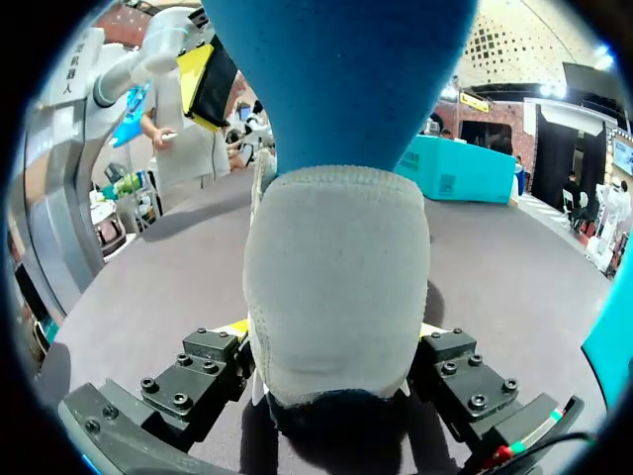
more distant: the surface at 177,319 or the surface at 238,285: the surface at 238,285
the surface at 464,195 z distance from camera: 0.414 m
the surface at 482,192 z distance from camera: 0.412 m
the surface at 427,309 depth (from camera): 0.160 m
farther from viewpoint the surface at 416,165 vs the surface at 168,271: the surface at 416,165
